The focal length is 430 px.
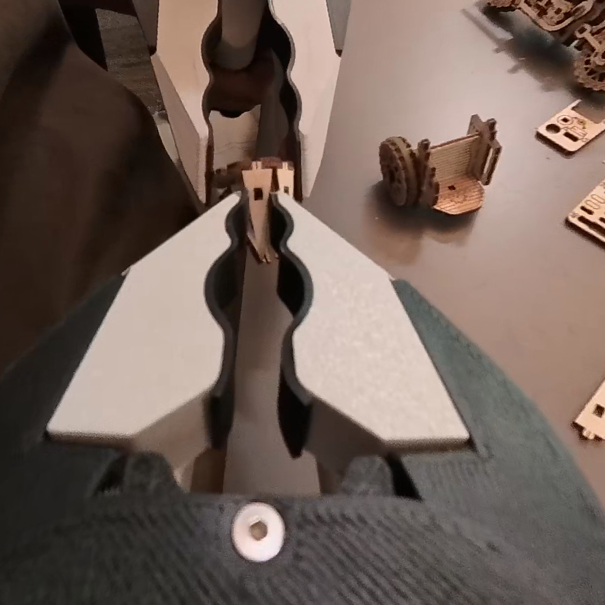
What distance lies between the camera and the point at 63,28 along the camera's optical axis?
231 mm

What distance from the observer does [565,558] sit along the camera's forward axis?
2.38 inches

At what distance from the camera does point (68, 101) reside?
0.228m

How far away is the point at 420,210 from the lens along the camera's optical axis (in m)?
0.229

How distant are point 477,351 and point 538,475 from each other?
0.071ft

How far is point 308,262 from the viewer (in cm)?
10.0

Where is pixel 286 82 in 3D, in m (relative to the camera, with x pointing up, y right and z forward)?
(0.090, -0.006, 0.164)

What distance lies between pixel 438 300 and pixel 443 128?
10.6 cm

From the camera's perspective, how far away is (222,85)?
0.719 ft

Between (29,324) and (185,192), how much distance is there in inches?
5.56

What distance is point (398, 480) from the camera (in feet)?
0.220

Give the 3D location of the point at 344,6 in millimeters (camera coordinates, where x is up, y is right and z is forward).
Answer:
(130, 19, 174)

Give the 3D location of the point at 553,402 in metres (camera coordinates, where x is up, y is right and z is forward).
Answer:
(-0.037, 0.099, 0.193)

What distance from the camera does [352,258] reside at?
102 mm

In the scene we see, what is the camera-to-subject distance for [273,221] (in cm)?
12.7
